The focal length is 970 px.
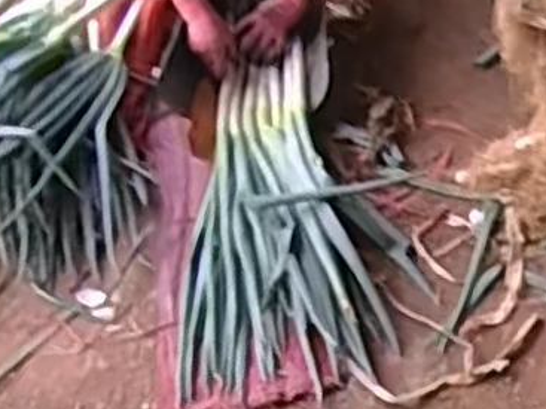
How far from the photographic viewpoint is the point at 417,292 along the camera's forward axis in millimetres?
1590

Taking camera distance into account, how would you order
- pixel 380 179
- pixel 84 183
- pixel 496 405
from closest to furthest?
pixel 496 405 → pixel 380 179 → pixel 84 183

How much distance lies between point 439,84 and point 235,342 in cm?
70.4

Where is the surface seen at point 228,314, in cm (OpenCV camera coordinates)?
(-7.2, 18.4, 164.7)

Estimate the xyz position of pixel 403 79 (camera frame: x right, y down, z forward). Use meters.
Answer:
(0.268, -0.255, 1.996)

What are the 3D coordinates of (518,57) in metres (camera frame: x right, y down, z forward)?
(0.405, -0.246, 1.592)

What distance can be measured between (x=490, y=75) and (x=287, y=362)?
75.4cm

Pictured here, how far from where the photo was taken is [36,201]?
1.886 m

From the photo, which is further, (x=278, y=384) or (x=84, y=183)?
(x=84, y=183)

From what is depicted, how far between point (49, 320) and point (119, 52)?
2.100 ft

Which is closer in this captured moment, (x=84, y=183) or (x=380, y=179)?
(x=380, y=179)

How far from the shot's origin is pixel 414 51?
200.8cm

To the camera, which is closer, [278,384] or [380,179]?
[278,384]

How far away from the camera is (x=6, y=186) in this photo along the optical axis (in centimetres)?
191.8

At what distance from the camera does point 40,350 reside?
1.737 meters

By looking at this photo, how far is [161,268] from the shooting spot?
1771 mm

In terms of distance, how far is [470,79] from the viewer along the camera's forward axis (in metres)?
1.933

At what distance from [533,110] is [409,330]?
0.476 m

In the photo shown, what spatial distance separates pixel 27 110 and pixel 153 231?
0.381 m

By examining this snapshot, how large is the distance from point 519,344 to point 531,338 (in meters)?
0.021

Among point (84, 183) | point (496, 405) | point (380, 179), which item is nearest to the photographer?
point (496, 405)

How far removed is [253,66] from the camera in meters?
2.082

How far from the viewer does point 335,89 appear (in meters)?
1.960
